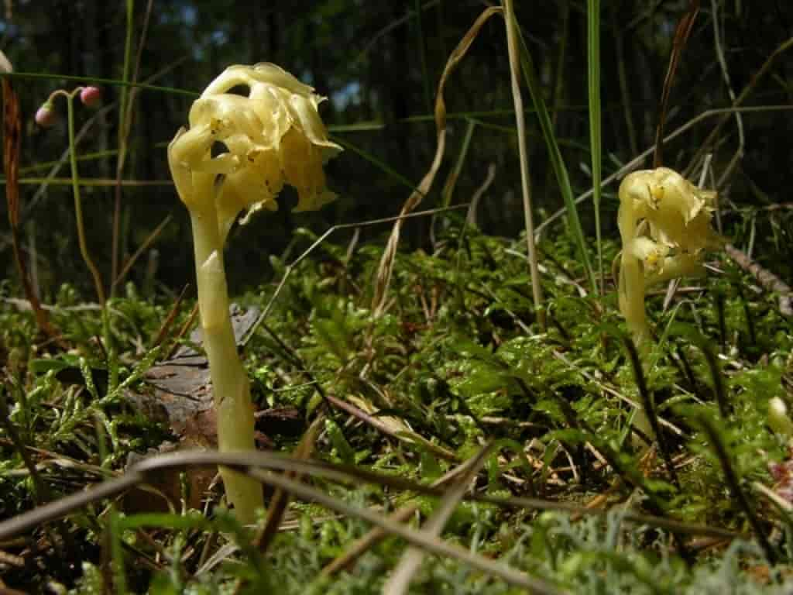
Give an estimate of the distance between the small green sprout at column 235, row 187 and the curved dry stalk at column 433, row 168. roughly 10.9 cm
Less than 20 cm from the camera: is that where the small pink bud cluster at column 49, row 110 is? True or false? false
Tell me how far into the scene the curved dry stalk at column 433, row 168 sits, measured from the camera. roughly 39.8 cm
